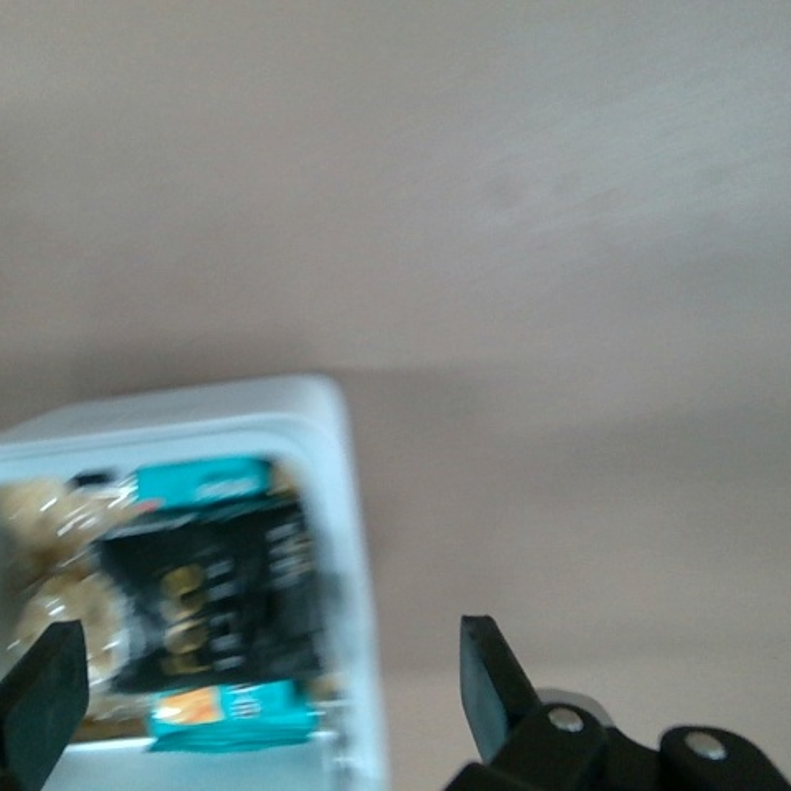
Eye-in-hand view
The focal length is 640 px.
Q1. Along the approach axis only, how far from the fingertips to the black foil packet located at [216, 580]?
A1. 39 mm

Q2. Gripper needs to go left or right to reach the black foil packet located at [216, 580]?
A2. left

